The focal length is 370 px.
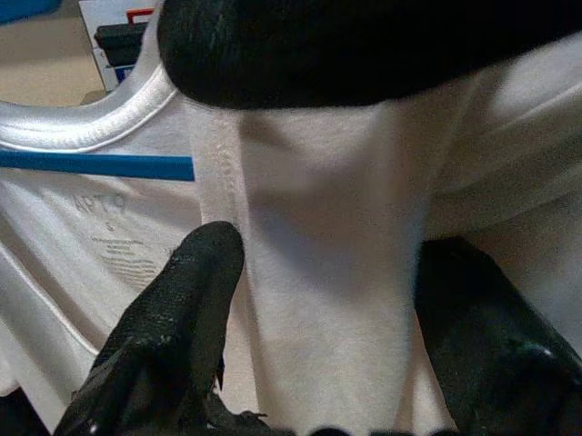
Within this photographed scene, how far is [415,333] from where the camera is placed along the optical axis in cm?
8.6

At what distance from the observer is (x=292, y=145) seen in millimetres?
88

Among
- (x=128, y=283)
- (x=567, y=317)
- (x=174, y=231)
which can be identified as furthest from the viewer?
(x=128, y=283)

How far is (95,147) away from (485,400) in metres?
0.178

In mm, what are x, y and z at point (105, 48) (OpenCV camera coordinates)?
(-422, -373, 816)

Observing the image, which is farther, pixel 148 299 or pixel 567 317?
pixel 567 317

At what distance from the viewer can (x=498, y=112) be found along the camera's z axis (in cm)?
6.5

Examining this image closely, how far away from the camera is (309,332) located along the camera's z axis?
10.6 centimetres

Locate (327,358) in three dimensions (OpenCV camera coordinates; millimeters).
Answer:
(9, 41, 104)

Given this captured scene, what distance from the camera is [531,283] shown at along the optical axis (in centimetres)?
8.2

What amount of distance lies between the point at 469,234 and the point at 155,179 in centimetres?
12.0

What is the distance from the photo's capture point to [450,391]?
0.070 metres

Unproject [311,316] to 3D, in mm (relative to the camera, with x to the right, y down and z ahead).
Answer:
(5, 29, 105)

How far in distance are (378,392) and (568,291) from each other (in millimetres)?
56

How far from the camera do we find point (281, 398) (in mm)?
123

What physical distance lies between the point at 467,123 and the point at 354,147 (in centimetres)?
2.2

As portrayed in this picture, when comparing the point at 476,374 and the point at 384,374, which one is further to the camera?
the point at 384,374

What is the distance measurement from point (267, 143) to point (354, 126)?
0.084 feet

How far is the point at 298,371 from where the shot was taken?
0.112m

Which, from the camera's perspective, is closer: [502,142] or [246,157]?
[502,142]

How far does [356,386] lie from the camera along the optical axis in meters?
0.108

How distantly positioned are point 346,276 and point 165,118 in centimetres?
8.6

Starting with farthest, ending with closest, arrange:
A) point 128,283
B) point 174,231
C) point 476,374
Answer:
point 128,283
point 174,231
point 476,374
